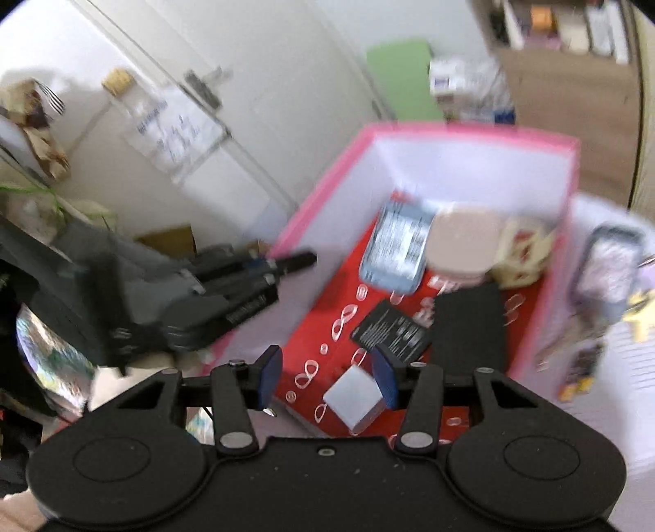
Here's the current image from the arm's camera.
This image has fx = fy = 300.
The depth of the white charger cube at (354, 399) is 24.5 cm.
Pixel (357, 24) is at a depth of 116.3 cm.
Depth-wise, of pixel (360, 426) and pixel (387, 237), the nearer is pixel (360, 426).
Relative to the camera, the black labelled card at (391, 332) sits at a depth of 27.0 cm.
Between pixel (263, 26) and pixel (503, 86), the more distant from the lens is pixel (263, 26).
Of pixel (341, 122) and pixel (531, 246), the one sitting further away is pixel (341, 122).
